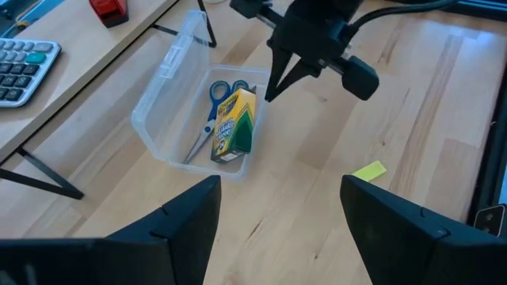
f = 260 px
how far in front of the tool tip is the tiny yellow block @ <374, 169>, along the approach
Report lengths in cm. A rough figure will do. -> 25 centimeters
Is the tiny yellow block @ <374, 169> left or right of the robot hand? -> Right
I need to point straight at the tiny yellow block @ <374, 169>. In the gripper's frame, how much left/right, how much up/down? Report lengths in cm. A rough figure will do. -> Right by 17 centimeters; down by 11 centimeters
